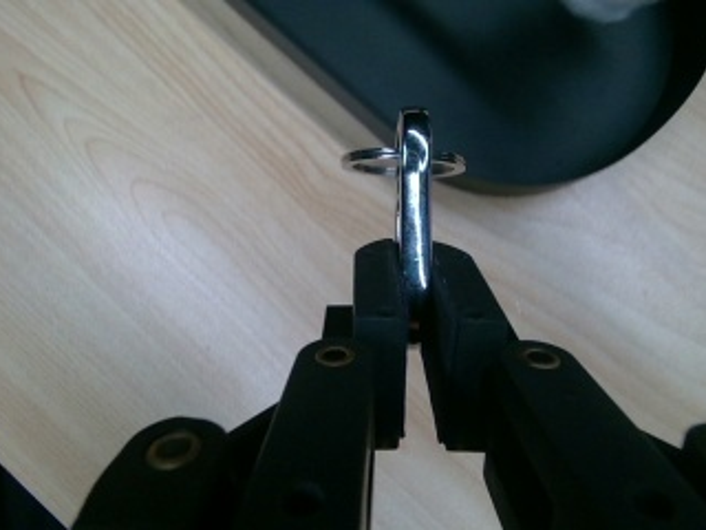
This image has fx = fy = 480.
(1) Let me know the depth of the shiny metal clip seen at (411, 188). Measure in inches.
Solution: approximately 3.6 in
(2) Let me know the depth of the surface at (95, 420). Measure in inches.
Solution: approximately 8.9 in
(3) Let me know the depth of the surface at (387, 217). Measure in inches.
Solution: approximately 8.6 in
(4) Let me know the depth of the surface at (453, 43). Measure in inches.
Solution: approximately 8.6 in
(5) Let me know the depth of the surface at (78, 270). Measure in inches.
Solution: approximately 9.0 in
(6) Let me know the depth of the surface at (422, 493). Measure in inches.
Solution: approximately 8.4 in
